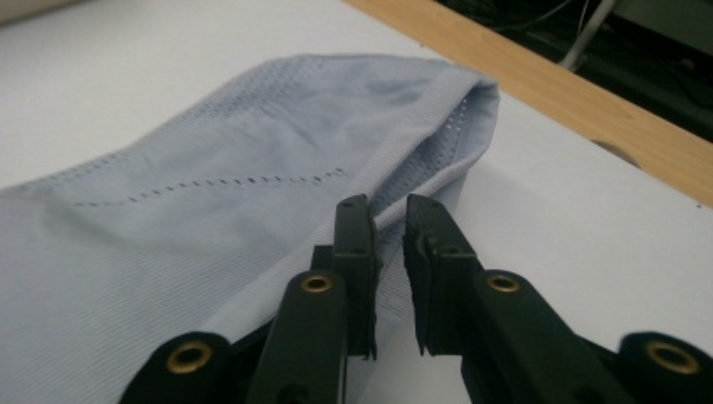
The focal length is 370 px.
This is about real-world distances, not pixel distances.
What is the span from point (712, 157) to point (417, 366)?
10.98 inches

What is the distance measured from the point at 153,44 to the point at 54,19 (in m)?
0.072

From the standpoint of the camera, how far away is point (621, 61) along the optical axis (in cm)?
151.0

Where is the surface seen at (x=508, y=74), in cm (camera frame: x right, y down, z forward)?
(12.4, -10.3, 29.6)

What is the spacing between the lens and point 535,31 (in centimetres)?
155.5

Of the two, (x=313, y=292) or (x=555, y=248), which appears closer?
(x=313, y=292)

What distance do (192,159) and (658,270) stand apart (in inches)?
9.40

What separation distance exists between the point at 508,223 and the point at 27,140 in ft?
0.828

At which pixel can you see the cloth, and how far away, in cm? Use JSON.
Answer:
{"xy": [211, 209], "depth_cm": 16.5}

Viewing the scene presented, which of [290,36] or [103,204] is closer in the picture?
[103,204]

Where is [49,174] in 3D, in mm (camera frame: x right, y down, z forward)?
(-149, -14, 176)

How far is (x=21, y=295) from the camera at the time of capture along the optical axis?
0.118 meters

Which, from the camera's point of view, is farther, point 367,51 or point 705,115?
point 705,115

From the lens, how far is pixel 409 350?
14.5cm

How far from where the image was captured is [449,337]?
7.6cm

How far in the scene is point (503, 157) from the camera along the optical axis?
21.4cm

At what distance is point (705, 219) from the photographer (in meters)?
0.203

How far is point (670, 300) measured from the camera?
0.172 meters
